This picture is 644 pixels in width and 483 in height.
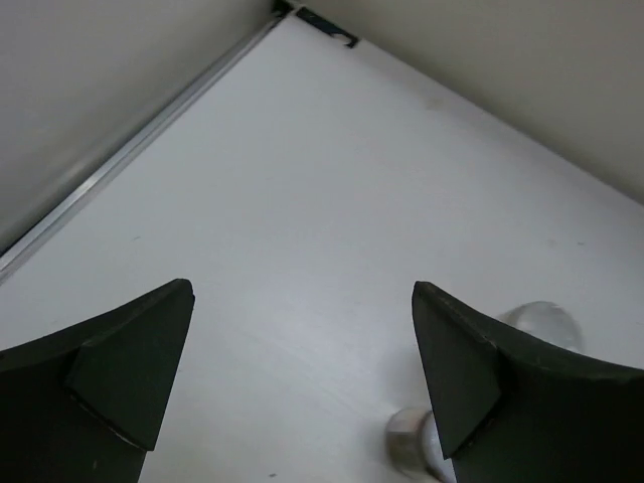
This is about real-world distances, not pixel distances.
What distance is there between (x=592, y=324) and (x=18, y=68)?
2.215 feet

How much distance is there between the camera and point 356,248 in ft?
1.550

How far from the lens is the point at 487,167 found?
1.890 feet

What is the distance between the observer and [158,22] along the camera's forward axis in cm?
44.3

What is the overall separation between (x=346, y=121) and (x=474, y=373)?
0.508 m

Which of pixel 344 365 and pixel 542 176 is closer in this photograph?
pixel 344 365

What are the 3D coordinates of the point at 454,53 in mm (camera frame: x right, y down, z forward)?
(208, -285, 584)

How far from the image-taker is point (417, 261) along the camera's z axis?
483mm

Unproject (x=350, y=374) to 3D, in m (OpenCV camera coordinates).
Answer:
(0.037, 0.134, 0.408)

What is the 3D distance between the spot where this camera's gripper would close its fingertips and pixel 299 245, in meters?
0.309

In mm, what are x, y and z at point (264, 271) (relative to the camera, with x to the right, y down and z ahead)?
(-55, 28, 435)

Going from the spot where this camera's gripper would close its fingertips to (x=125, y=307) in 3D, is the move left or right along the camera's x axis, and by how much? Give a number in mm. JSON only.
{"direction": "left", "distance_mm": 49}

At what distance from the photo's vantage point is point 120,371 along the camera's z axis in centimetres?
9.8

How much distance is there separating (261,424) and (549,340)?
260 millimetres

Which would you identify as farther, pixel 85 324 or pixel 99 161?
pixel 99 161

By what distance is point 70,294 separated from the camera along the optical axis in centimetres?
38.3

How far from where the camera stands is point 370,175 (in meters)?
0.524

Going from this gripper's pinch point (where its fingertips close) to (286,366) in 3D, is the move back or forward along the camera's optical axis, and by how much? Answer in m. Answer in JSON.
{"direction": "forward", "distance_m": 0.248}

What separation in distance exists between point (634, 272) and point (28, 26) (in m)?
0.754

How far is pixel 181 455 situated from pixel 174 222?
232 millimetres

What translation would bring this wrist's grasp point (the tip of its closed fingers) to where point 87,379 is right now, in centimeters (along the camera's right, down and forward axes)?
(-4.3, 1.2, -6.6)

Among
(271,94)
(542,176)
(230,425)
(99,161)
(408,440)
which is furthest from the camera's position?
(542,176)

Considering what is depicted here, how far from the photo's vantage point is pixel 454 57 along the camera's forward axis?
0.589 meters

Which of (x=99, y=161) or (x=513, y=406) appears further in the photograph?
(x=99, y=161)

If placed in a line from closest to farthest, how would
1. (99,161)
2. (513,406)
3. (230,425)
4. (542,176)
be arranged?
(513,406), (230,425), (99,161), (542,176)

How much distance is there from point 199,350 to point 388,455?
8.27 inches

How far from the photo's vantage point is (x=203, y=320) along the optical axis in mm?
399
